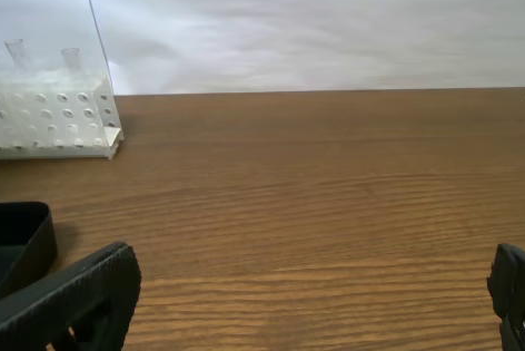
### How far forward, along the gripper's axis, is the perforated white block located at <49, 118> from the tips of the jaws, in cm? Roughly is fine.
Approximately 27 centimeters.

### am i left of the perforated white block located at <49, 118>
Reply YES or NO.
NO.

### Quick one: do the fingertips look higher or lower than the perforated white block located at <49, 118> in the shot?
Lower.

